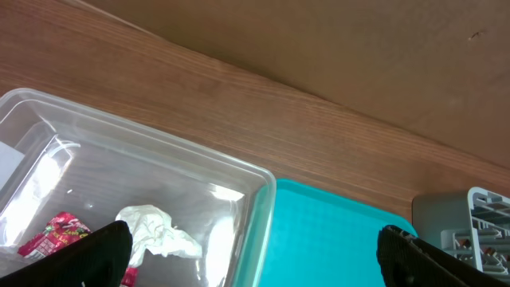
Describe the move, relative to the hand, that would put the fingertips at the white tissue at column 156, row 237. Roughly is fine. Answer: left: 0.12 m, then down: 0.17 m, then forward: 0.16 m
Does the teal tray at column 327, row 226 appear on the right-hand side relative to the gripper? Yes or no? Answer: yes
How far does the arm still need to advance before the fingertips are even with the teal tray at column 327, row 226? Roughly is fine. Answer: 0.25 m
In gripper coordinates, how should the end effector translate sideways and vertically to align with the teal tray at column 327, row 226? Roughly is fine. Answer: right: 0.12 m, then down: 0.24 m
